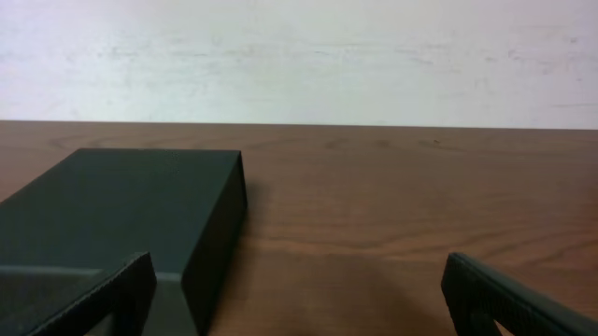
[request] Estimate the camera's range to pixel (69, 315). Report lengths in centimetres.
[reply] It's 6.2 cm away.
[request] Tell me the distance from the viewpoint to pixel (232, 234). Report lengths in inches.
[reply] Around 12.5 in.
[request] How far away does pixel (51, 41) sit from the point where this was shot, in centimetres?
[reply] 58.7 cm from the camera.
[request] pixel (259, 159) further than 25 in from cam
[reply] No.
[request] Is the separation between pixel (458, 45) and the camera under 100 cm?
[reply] Yes.
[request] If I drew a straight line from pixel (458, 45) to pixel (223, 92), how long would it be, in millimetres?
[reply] Straight line: 435 mm.
